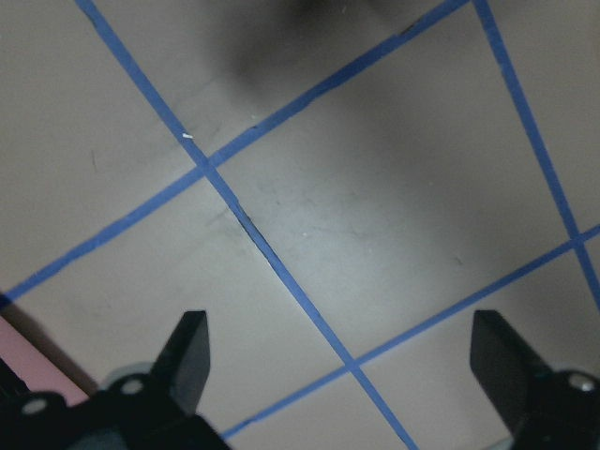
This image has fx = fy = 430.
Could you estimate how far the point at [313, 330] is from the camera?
39.2 centimeters
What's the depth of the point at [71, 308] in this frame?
37.2 centimeters
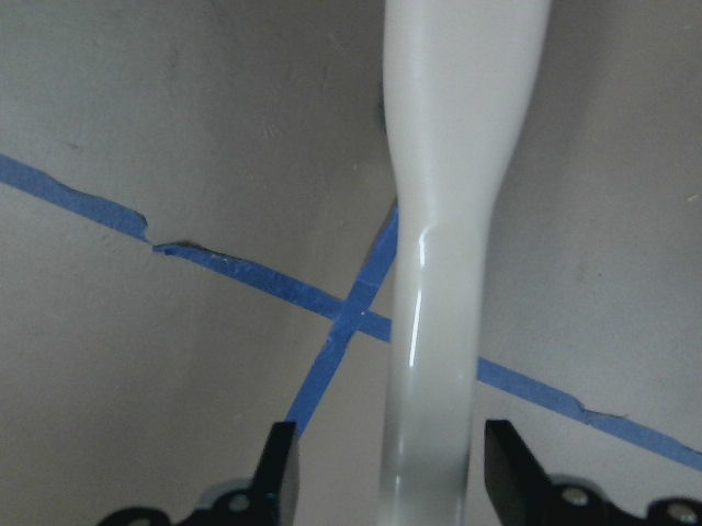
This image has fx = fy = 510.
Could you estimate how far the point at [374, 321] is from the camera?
20.0 centimeters
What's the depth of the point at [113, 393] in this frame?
21.3 centimeters
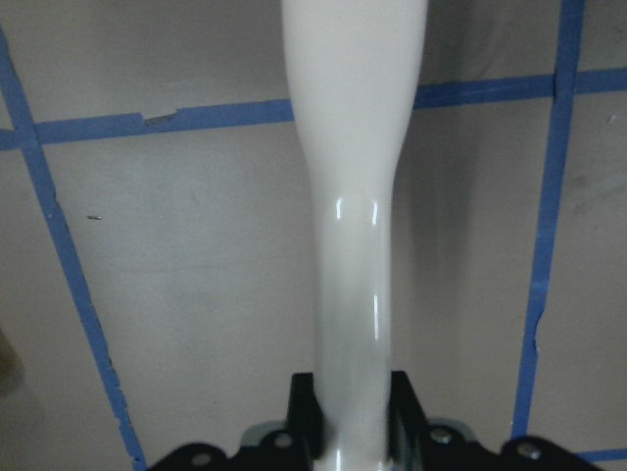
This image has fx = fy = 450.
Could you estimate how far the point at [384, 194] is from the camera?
12.9 centimeters
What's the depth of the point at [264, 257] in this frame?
23.4 centimeters
